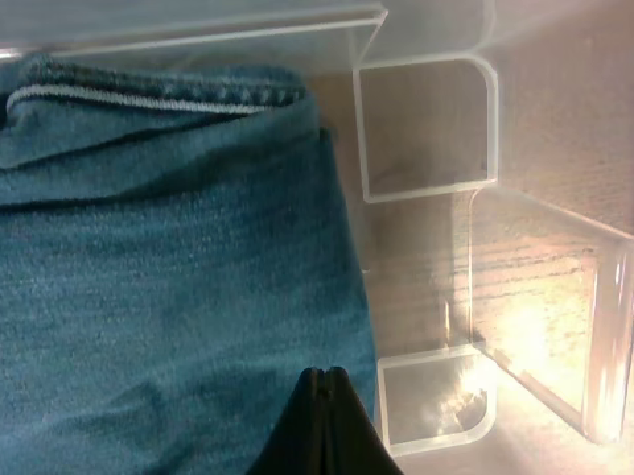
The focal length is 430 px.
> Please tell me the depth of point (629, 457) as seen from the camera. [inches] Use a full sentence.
Point (629, 457) lies at roughly 12.2 in from the camera.
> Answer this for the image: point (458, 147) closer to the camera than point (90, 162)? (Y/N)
N
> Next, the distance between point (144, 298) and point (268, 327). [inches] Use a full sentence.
The real-world distance between point (144, 298) and point (268, 327) is approximately 2.0 in.
